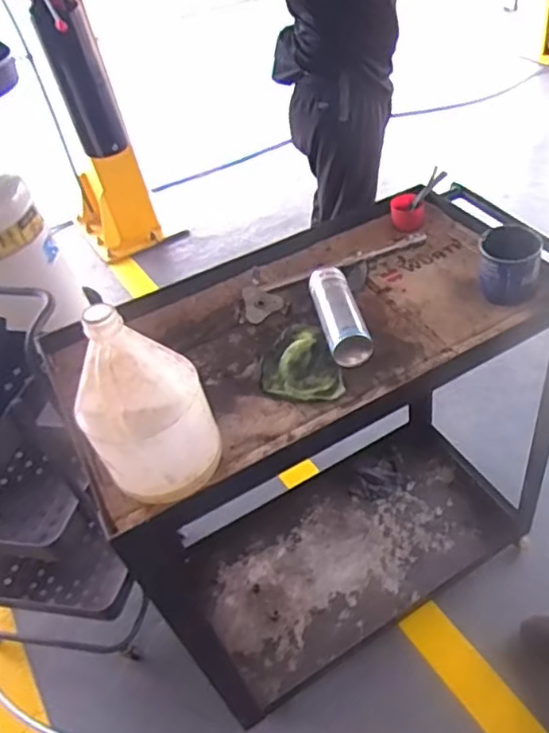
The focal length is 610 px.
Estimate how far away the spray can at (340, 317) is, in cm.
101.2
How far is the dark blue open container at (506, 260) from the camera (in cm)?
103.6
